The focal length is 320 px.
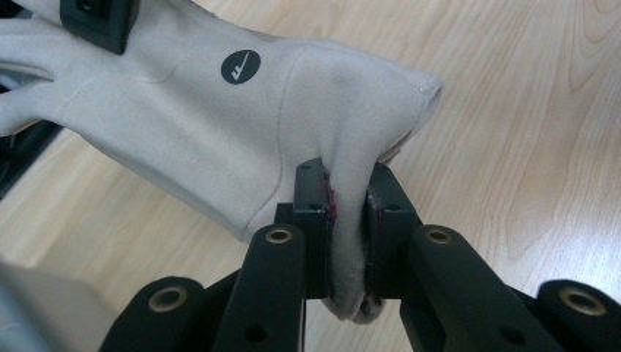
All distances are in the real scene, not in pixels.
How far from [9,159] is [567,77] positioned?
5.945 feet

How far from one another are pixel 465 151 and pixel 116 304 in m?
0.291

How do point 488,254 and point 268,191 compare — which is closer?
point 268,191

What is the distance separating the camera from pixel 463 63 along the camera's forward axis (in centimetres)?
25.1

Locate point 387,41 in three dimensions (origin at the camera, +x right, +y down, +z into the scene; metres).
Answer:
(0.069, -0.121, 0.285)

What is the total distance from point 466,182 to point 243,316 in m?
0.198

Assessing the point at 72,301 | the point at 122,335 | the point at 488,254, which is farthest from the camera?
the point at 72,301

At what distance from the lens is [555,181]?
0.194 metres

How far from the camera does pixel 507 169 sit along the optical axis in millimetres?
206

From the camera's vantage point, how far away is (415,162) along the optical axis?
228mm

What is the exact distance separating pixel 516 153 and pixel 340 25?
0.657 feet

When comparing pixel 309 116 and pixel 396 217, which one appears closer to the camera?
pixel 396 217

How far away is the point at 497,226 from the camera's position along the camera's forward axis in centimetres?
19.3

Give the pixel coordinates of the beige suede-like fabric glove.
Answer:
(221, 123)

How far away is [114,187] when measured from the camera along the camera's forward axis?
1.029 feet

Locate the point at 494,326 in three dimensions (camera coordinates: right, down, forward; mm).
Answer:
(28, 23, 48)

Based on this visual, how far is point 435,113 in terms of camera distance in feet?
0.786

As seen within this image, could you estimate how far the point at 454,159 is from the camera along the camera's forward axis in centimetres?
22.0
